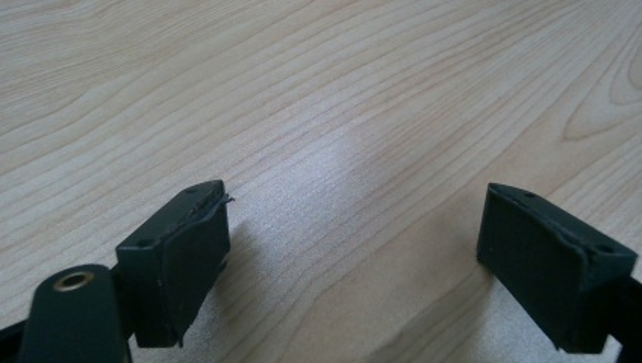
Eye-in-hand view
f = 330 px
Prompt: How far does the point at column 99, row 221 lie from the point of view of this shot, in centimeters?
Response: about 10.9 cm

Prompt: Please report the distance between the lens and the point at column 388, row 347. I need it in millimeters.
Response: about 91 mm

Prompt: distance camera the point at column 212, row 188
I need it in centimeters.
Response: about 8.6 cm

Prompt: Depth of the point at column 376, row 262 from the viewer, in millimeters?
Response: about 102 mm

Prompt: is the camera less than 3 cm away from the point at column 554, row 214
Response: no

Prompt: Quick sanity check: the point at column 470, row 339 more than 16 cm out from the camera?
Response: no

